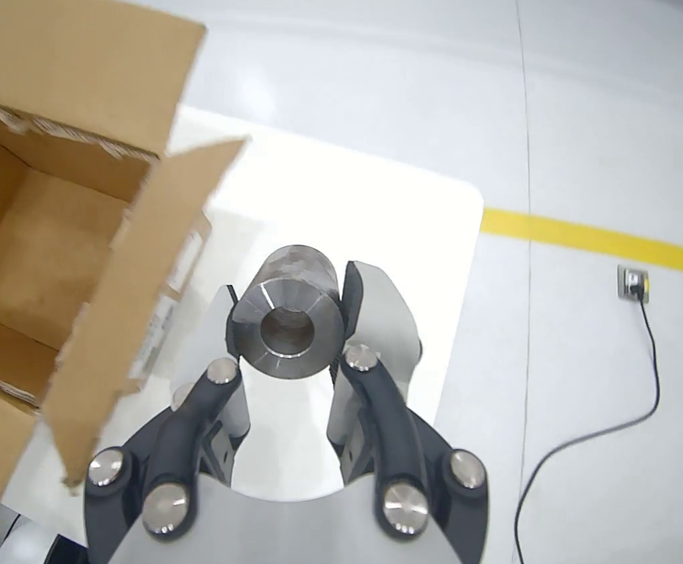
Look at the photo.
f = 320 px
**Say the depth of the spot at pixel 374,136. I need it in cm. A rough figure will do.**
114 cm

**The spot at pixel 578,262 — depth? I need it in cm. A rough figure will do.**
111 cm

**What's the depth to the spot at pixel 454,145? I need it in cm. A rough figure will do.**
117 cm

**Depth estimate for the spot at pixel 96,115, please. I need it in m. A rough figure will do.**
0.26 m

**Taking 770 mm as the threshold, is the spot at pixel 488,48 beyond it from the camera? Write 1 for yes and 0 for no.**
1

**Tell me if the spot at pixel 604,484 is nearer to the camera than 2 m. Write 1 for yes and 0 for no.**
1

